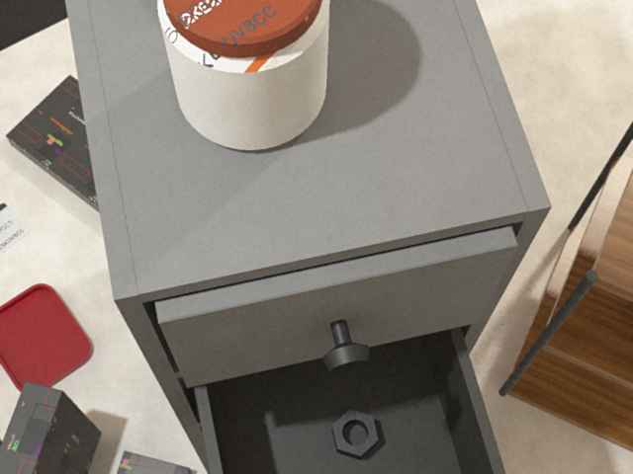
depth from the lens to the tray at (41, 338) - 110.1 centimetres.
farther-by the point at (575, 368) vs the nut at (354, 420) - 34.1 centimetres.
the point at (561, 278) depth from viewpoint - 112.5 centimetres.
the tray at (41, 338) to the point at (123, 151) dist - 64.4 centimetres.
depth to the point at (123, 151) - 51.5 centimetres.
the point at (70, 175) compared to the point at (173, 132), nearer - The point at (173, 132).
